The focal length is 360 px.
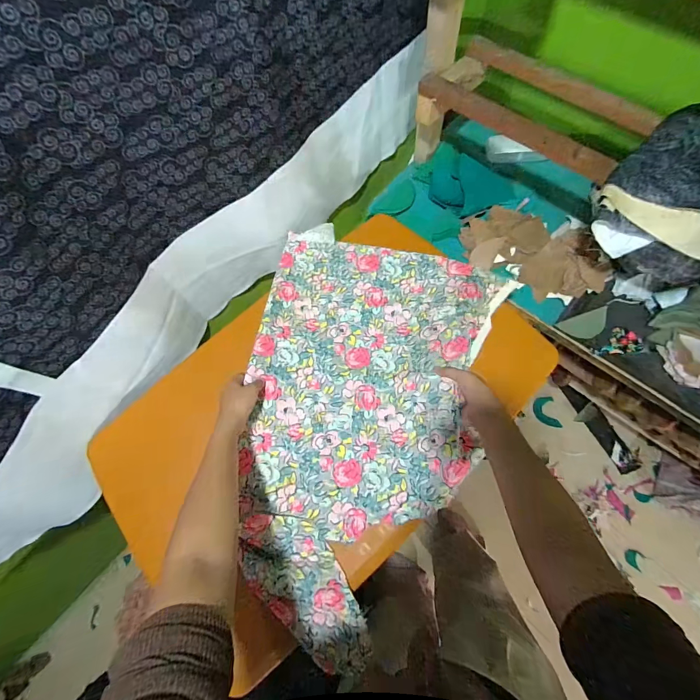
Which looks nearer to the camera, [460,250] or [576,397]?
[460,250]

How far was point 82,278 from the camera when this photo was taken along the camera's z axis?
0.49 meters

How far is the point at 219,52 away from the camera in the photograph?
0.45 m

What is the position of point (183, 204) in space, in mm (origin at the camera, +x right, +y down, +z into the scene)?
(-258, -224, 563)

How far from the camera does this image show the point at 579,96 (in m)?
0.67

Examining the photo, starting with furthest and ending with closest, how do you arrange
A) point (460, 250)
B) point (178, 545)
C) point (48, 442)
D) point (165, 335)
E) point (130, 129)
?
point (460, 250)
point (165, 335)
point (48, 442)
point (130, 129)
point (178, 545)

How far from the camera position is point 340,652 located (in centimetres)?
48.6

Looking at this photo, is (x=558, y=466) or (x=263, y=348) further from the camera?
(x=558, y=466)

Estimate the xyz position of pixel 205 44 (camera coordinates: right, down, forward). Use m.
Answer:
(-0.171, -0.363, 0.433)

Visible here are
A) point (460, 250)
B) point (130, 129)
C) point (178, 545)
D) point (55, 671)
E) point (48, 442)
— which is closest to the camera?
point (178, 545)

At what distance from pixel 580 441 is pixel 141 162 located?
1376 millimetres

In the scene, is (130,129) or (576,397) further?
(576,397)

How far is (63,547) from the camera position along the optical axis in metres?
1.05

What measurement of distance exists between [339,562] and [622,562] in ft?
3.42

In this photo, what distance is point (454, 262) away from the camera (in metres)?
0.70

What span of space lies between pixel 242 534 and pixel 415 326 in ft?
1.44

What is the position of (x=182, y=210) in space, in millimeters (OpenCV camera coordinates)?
(-262, -217, 570)

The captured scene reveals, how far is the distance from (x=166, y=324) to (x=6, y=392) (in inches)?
9.90

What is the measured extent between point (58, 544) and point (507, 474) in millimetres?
1241

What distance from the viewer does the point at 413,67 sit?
2.552ft

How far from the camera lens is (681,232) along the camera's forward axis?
55.5 cm

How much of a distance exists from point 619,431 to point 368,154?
1156 millimetres

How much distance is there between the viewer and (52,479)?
1.983 feet
